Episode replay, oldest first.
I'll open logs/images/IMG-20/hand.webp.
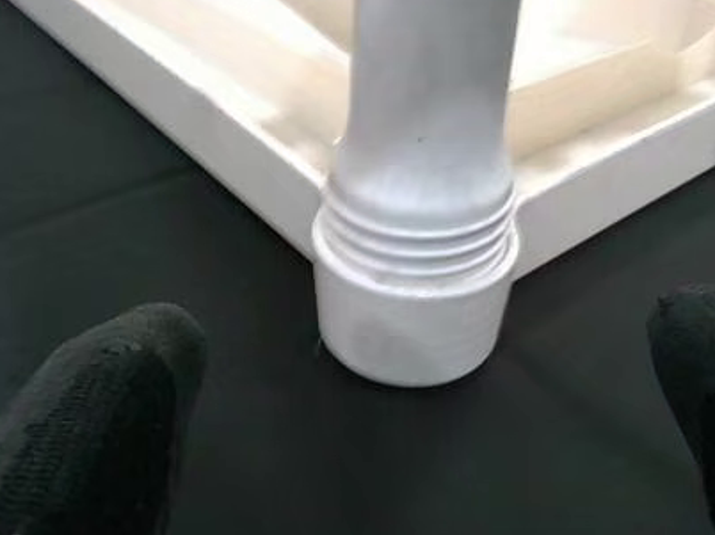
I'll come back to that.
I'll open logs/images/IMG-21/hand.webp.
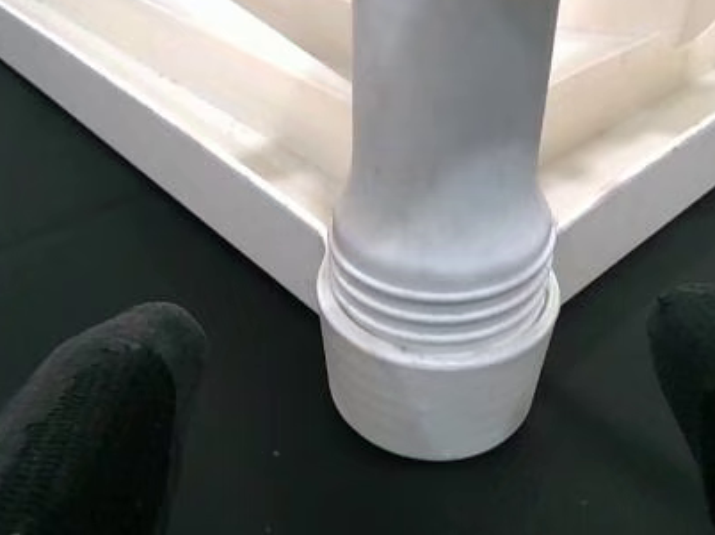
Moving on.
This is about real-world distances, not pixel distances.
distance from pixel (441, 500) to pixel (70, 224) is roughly 15.5 centimeters
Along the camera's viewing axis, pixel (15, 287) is 21.8 centimeters out.
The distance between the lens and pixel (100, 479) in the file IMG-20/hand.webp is 6.7 centimeters.
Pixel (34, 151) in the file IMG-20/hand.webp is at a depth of 28.3 centimeters.
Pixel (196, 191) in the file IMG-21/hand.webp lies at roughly 21.9 centimeters from the camera.
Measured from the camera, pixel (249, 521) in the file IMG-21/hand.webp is 15.4 centimeters away.
